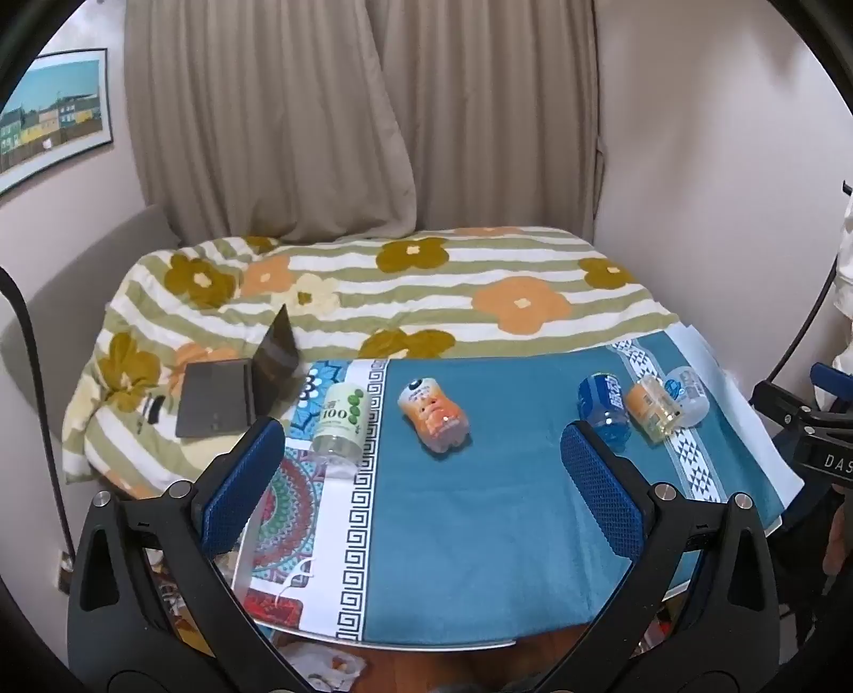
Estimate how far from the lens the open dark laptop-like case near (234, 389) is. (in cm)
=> roughly 73.0 centimeters
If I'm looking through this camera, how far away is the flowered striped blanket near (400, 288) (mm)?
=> roughly 1063 millimeters
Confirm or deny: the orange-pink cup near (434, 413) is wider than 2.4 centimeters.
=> yes
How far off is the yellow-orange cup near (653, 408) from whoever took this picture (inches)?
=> roughly 13.9 inches
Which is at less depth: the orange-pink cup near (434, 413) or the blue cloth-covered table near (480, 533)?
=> the blue cloth-covered table
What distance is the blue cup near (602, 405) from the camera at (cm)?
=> roughly 36.2 centimeters
